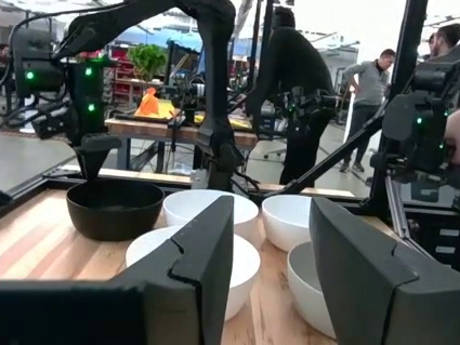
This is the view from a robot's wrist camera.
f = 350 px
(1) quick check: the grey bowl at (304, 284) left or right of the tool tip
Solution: right
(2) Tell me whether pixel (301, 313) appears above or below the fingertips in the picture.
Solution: below
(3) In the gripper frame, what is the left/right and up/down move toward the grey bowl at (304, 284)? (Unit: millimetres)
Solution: right by 54; down by 211
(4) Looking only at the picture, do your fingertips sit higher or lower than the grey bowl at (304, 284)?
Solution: higher
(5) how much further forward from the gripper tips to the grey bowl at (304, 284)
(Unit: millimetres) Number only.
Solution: 214
